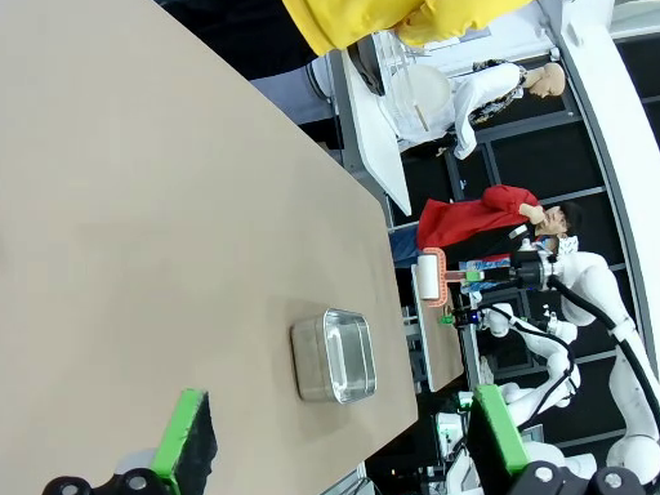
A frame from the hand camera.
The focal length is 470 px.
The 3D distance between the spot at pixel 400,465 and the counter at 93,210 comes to 1.98 m.
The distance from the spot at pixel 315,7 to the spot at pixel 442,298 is 0.74 m.
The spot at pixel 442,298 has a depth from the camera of 1.05 m.
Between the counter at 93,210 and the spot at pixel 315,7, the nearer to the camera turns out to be the counter at 93,210.
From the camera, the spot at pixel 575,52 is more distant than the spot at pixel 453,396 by 1.71 m.
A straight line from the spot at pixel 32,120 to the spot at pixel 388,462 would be 2.06 m long.
